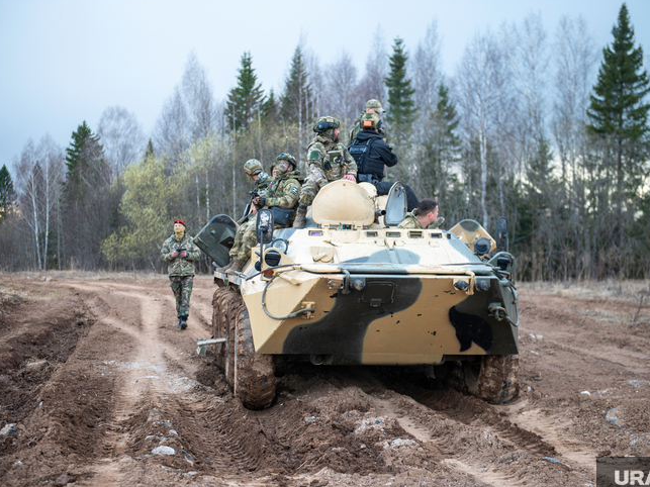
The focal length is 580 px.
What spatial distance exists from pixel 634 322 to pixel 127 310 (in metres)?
10.6

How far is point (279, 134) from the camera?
98.2 ft

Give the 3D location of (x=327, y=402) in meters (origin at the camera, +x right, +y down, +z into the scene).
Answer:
(0.02, 1.44, 5.26)

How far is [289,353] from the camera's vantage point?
503cm

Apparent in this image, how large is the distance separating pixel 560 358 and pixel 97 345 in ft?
22.4

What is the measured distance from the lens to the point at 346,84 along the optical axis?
30.4 metres

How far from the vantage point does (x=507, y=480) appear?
364 centimetres

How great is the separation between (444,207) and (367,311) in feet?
72.7

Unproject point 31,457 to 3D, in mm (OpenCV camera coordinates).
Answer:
(-1911, 1394, 3823)

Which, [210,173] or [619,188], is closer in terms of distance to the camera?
[619,188]

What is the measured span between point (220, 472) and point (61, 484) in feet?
3.24

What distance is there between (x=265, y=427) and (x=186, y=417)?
806 mm

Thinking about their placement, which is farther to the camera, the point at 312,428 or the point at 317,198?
the point at 317,198

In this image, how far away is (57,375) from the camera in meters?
6.55

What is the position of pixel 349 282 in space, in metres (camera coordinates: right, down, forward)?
(0.19, 0.31, 4.66)

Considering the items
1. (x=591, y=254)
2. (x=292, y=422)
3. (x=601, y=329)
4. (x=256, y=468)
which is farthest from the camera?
(x=591, y=254)

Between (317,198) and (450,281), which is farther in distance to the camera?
(317,198)

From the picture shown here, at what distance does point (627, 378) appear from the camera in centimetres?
668

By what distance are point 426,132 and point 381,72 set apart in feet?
23.3

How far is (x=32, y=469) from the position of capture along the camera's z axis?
3646mm

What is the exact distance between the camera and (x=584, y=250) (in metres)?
24.2

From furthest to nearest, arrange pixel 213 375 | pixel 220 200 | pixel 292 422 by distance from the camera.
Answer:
pixel 220 200 > pixel 213 375 > pixel 292 422

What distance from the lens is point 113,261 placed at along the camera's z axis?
108 feet
